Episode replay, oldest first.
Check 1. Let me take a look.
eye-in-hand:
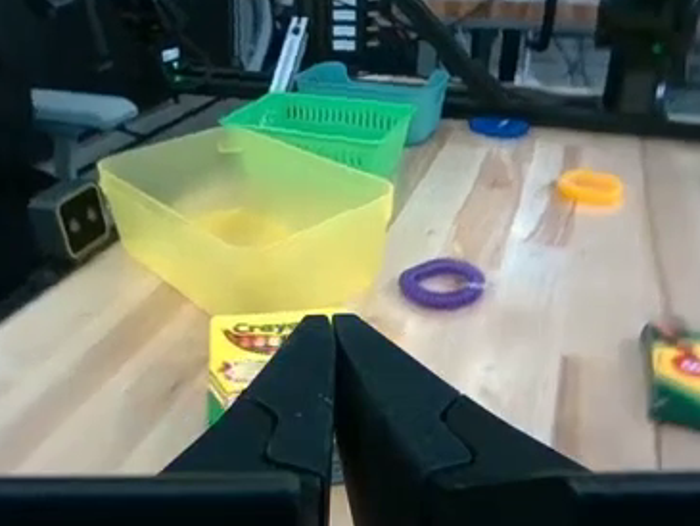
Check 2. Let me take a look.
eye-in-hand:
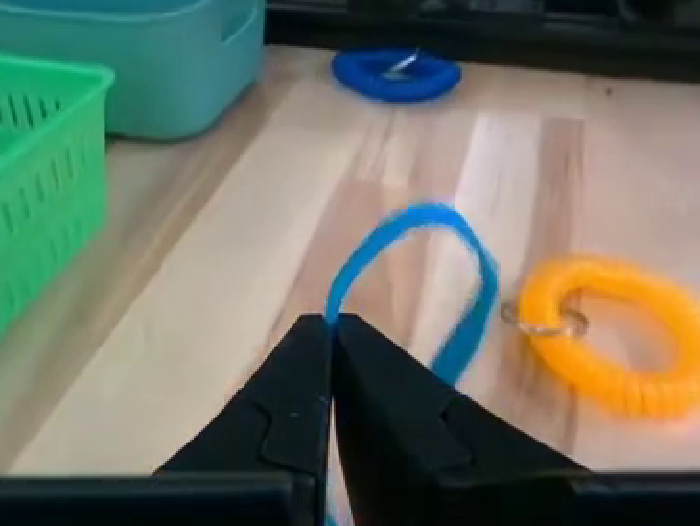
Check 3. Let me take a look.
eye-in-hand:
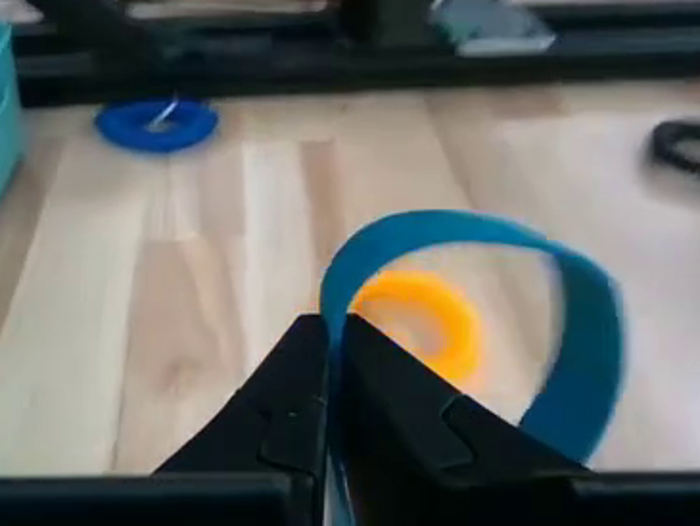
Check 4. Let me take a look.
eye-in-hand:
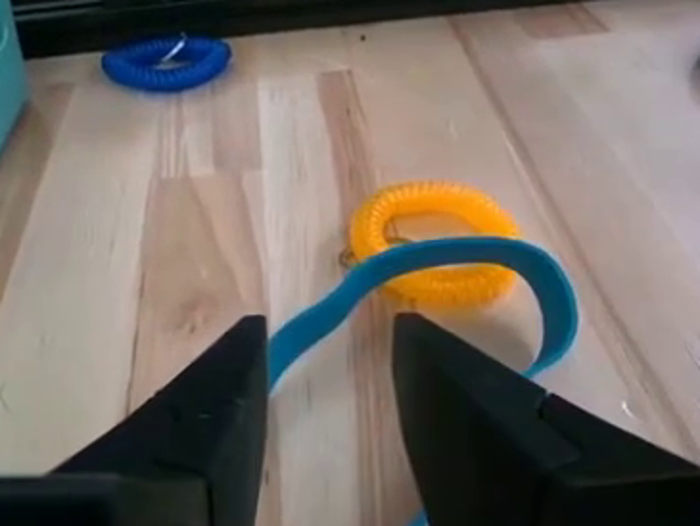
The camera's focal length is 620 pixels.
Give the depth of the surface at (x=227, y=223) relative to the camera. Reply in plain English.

8.4 inches, roughly.

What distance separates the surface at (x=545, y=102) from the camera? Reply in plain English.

That's 10.4 inches.

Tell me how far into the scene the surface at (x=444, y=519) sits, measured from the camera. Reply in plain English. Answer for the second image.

Approximately 2.3 inches.

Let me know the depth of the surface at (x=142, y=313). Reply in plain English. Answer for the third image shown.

I'd say 8.6 inches.

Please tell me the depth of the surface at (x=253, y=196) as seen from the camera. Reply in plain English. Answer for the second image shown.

Estimated at 9.2 inches.

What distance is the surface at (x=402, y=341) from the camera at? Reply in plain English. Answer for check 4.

The surface at (x=402, y=341) sits about 4.0 inches away.

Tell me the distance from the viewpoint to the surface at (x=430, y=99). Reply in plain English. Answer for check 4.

10.5 inches, roughly.

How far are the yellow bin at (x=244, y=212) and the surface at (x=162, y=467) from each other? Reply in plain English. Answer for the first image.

Approximately 10.3 inches.

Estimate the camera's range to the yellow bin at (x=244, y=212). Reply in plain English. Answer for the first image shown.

I'd say 19.8 inches.

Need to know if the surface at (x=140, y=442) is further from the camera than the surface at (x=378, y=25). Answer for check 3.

No.

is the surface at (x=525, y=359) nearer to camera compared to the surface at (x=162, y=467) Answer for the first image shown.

No.

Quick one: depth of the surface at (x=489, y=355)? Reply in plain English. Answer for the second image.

Depth: 7.0 inches.

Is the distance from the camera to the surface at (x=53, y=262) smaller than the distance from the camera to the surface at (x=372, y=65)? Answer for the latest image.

Yes.

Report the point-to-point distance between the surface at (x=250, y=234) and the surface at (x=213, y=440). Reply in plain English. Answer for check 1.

It's about 16.6 inches.

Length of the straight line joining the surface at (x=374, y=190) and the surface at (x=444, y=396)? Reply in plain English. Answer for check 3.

Roughly 8.2 inches in a straight line.

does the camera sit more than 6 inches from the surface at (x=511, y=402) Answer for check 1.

Yes.

